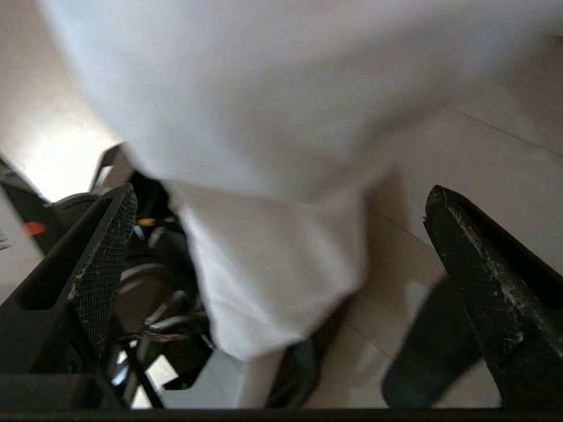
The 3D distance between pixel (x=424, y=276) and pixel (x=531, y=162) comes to 23 centimetres.
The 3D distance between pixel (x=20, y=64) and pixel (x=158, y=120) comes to 182 centimetres.
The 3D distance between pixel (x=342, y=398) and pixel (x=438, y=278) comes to 30 centimetres.
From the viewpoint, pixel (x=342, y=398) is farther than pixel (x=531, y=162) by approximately 18 centimetres.
